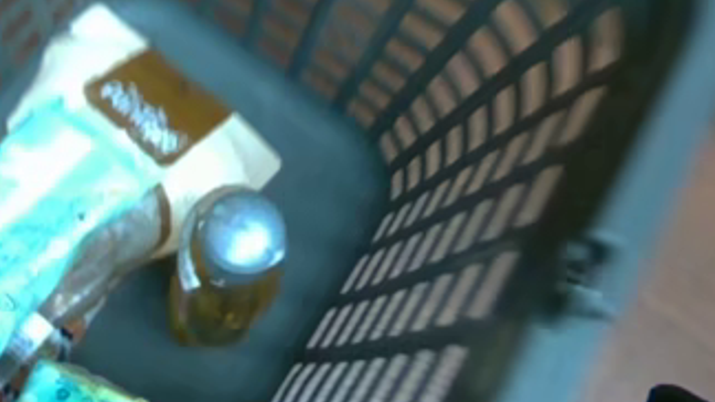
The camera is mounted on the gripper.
What's the distance from my viewpoint to the surface at column 349, row 204? In centimetres, please. Return JSON.
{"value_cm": 44.7}

Estimate, in the real 3D scene, the distance from the surface at column 449, row 155 to the surface at column 535, row 153. In centimetres, please. Return JSON.
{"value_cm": 10.1}

For this image, determine the depth of the surface at column 705, row 85. In centimetres, please. Return JSON.
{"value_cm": 21.7}

please estimate depth for the surface at column 599, row 43
In centimetres, please. Return JSON.
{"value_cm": 27.1}

In this picture, how far from the camera is the surface at column 449, row 155? In centimetres, please. Return JSON.
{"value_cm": 37.4}

Tell me the distance from the viewpoint to the surface at column 623, row 107. In centimetres, please. Return JSON.
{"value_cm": 23.0}

What is the true 3D distance from the surface at column 599, row 43 to the surface at column 705, row 85? In centimetres, please. Return JSON.
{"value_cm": 6.1}

Guess how far the surface at column 535, row 153 is from the lens. In centimetres, please. Return JSON.
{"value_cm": 27.6}

